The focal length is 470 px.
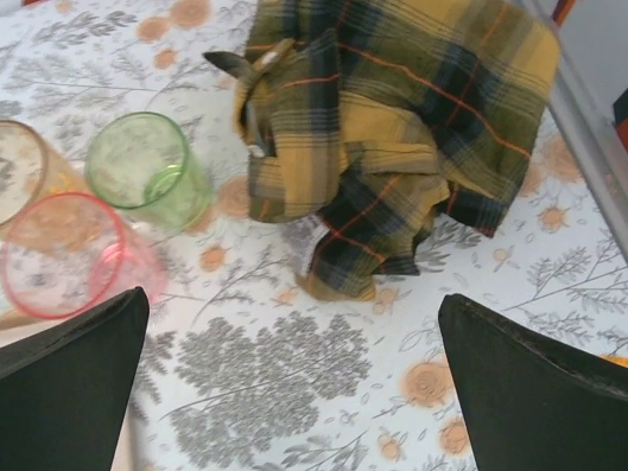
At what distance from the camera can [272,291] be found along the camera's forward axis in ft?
1.178

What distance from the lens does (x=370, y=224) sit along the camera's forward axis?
30.0cm

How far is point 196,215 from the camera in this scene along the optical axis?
373mm

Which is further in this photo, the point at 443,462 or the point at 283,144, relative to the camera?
the point at 443,462

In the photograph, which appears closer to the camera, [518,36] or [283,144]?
[283,144]

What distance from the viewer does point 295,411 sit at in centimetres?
33.2

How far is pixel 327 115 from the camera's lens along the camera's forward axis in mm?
293

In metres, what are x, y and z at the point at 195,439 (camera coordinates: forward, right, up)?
(0.333, -0.086, -0.148)

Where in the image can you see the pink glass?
(64, 256)

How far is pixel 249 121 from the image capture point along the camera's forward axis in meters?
0.331

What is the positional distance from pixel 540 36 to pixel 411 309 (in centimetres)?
21.3

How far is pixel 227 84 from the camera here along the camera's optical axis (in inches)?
16.43

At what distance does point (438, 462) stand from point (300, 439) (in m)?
0.095

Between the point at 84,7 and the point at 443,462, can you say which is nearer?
the point at 443,462

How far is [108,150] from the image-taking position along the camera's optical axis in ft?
1.093

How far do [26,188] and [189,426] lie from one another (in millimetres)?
209

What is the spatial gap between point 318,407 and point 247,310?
8.9cm

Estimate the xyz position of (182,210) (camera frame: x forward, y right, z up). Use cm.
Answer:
(34.2, -9.7, 1.8)
